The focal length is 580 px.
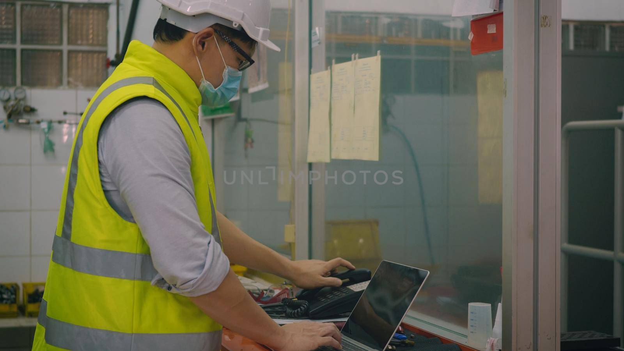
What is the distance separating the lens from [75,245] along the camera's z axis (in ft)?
3.40

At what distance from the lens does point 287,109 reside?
2.22m

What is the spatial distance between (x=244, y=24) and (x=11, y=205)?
12.5 ft

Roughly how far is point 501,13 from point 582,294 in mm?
2059

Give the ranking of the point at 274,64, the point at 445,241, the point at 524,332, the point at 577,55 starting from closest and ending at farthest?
the point at 524,332 < the point at 445,241 < the point at 274,64 < the point at 577,55

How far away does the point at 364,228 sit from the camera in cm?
182

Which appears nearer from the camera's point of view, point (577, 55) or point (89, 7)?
point (577, 55)

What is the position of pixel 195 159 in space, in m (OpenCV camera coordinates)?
(-0.21, -0.03, 1.04)

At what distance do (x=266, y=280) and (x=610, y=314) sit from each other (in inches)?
66.0

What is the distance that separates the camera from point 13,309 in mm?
4109

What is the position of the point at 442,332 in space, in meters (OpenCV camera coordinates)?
(0.32, 0.39, 1.42)

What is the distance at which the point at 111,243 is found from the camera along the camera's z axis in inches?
39.6

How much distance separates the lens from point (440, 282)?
1500 mm

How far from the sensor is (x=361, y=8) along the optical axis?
71.2 inches

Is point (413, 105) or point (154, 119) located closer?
point (154, 119)

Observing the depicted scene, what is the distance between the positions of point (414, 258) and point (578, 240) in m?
1.55

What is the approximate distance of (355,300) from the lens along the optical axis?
1.48 meters

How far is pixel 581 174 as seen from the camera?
278cm

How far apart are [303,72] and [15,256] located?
3263 millimetres

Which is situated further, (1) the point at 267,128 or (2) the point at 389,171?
(1) the point at 267,128

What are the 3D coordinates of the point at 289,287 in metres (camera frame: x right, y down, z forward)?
(-0.08, 0.41, 2.10)

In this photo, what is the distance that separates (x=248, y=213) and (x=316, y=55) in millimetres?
998

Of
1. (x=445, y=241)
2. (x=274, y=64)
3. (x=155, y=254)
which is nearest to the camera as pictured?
(x=155, y=254)
